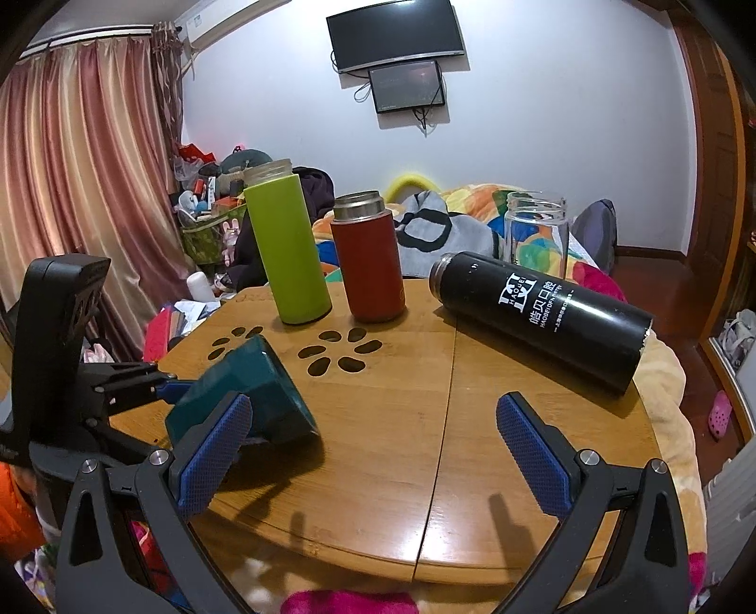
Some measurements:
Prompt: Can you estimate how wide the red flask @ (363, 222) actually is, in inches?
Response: 2.3 inches

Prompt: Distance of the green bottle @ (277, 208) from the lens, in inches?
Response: 10.5 inches

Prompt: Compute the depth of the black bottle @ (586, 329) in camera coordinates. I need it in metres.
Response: 0.159 metres

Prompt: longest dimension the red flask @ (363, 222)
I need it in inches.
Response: 5.0 inches

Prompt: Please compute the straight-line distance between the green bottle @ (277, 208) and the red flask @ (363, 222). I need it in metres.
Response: 0.092 metres

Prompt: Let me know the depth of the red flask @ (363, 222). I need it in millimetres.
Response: 249 millimetres

